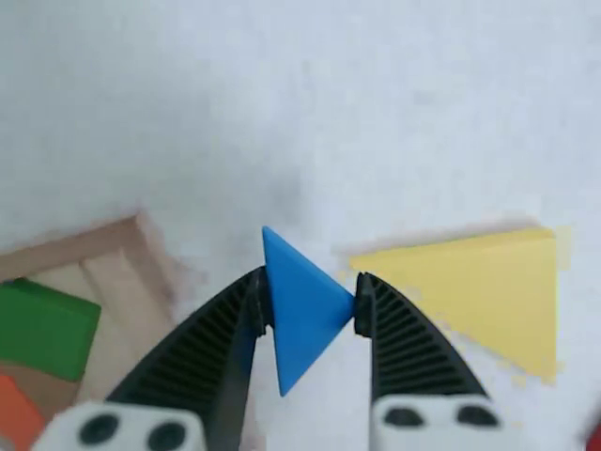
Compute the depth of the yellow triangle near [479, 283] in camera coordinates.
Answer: 15.1 cm
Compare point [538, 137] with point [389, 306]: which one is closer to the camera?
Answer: point [389, 306]
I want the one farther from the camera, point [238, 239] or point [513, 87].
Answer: point [238, 239]
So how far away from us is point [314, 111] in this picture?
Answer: 13.4 cm
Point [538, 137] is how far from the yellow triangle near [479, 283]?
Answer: 5.3 cm
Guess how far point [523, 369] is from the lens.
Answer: 17.8 cm
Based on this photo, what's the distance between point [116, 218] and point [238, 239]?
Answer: 4.4 cm
